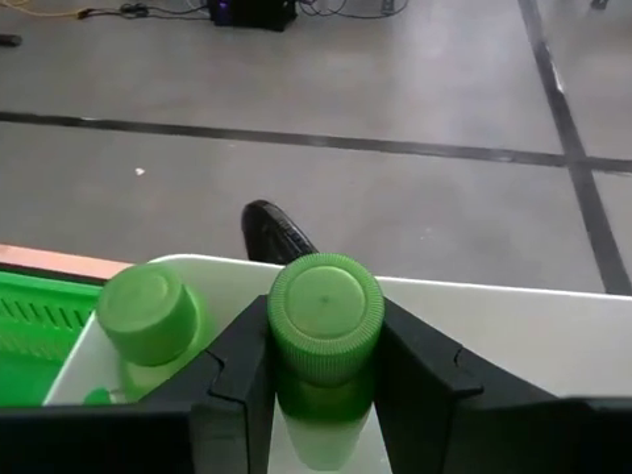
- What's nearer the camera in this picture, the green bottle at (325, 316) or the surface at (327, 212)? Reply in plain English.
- The green bottle at (325, 316) is in front.
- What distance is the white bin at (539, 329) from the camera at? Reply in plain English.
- Estimated at 13 cm.
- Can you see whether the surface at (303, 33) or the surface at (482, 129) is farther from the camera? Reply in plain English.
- My answer is the surface at (303, 33).
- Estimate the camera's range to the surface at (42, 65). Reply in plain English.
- 223 cm or so.
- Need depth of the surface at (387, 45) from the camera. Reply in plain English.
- Depth: 229 cm.
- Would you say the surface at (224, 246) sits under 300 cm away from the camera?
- yes
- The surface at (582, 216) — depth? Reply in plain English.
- 145 cm or so.
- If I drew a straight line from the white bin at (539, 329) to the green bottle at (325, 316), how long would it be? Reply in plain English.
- Roughly 8 cm.
